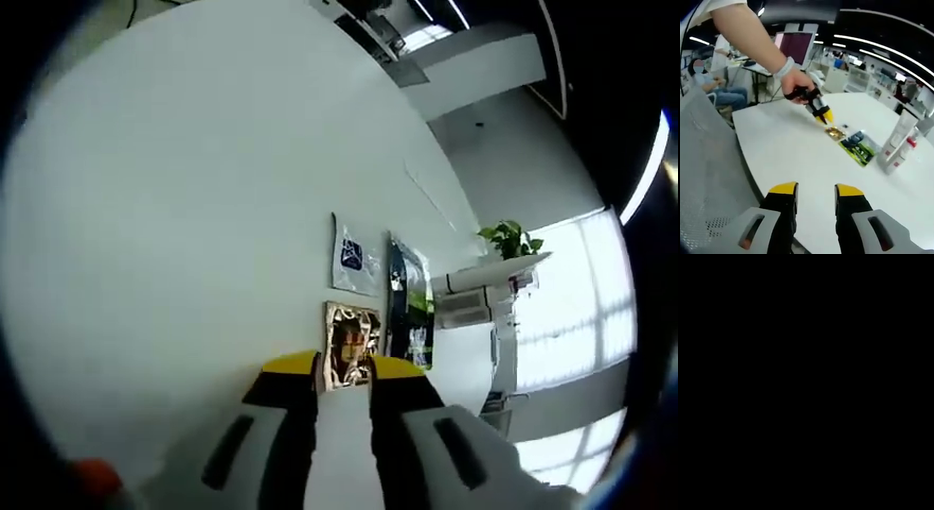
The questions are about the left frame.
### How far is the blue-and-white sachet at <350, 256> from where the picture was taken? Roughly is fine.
Around 18 centimetres.

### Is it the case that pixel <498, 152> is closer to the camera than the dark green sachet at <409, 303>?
No

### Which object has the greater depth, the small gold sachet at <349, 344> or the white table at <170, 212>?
That would be the small gold sachet.

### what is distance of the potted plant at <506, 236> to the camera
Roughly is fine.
Approximately 88 centimetres.

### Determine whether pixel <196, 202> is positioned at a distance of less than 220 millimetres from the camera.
Yes

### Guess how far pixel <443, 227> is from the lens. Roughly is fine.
It's about 47 centimetres away.

